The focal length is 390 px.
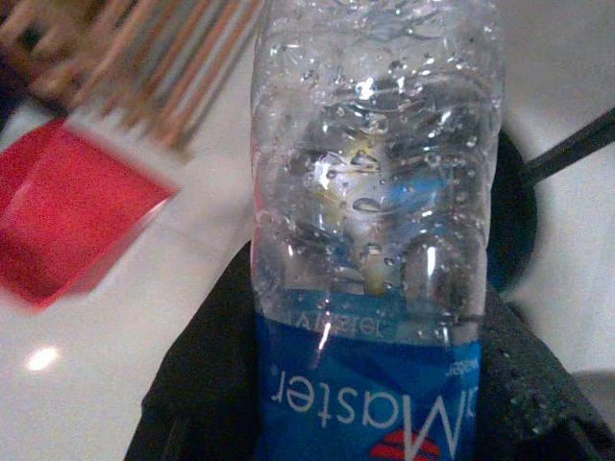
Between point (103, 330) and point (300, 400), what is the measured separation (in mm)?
638

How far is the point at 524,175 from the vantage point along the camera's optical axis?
1.304ft

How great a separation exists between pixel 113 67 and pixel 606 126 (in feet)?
1.653

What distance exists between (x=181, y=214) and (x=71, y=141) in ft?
0.737

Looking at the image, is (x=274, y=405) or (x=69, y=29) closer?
(x=274, y=405)

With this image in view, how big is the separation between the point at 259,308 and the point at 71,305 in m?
0.658

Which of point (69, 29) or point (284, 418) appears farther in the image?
point (69, 29)

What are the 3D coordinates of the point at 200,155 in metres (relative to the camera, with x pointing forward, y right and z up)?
(0.648, -0.180, 0.128)

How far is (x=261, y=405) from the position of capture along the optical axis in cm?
6.3

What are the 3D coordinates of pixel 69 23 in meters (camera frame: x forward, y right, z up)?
(0.342, -0.211, 0.185)

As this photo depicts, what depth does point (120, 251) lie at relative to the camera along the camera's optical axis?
0.605 metres

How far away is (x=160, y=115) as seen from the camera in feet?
1.764

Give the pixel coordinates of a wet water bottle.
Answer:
(374, 193)

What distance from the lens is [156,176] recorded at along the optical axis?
2.082 ft

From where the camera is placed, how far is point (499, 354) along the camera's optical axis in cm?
6.5

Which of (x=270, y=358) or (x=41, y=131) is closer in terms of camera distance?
(x=270, y=358)

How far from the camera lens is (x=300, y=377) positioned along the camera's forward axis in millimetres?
61

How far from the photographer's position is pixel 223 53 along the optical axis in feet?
2.131
